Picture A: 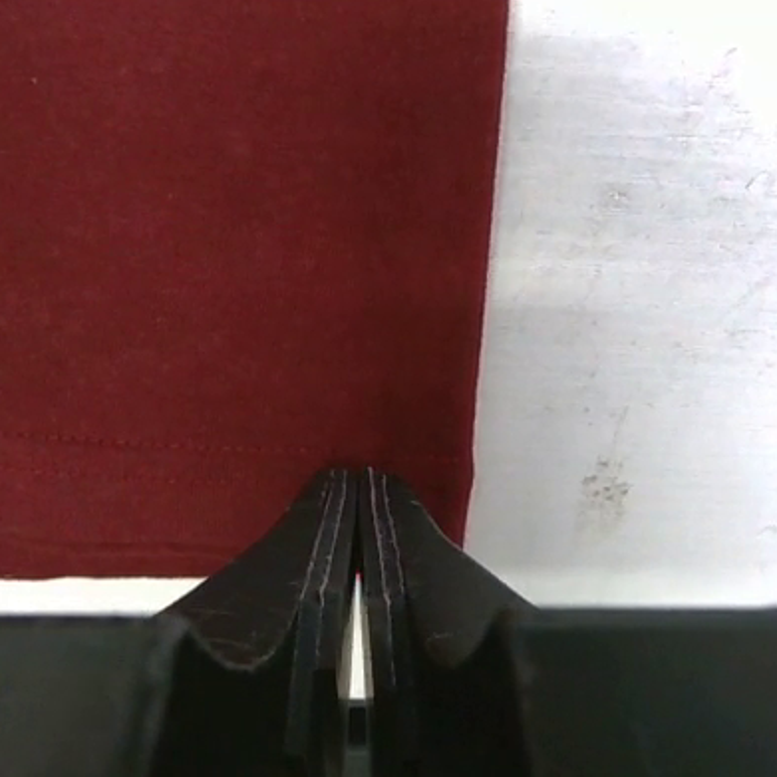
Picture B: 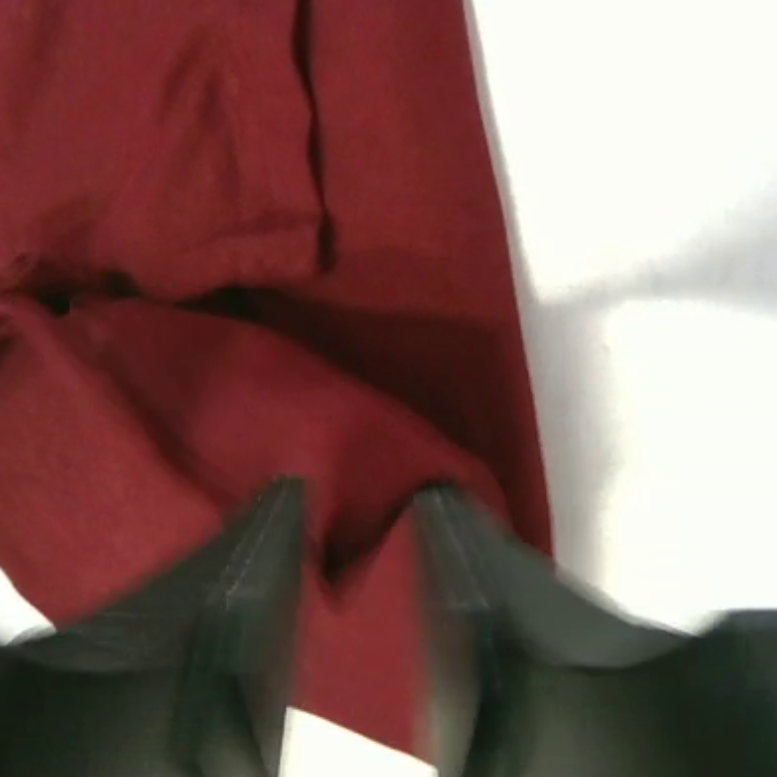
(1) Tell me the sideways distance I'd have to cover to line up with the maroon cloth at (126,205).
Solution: 2.5 in to the left
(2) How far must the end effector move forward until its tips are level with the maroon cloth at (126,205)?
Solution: 3.9 in
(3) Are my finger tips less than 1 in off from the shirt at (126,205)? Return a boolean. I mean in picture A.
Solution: false
